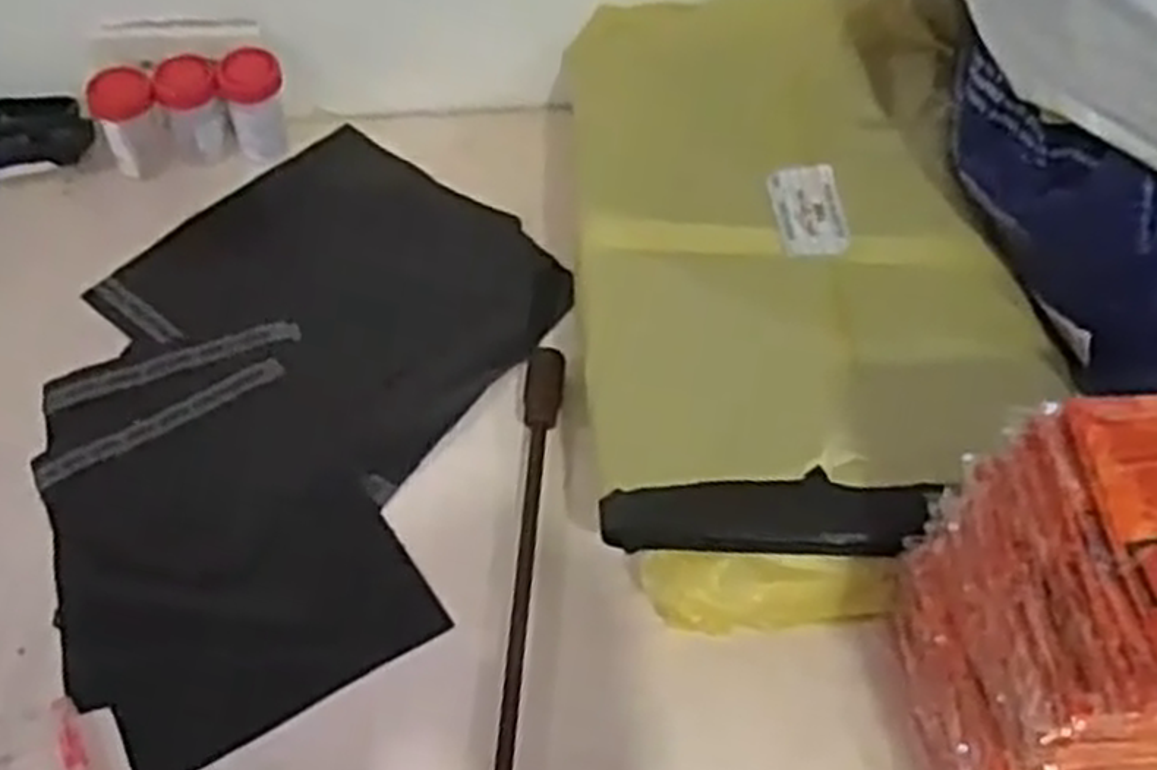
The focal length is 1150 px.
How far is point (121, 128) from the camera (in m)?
0.785
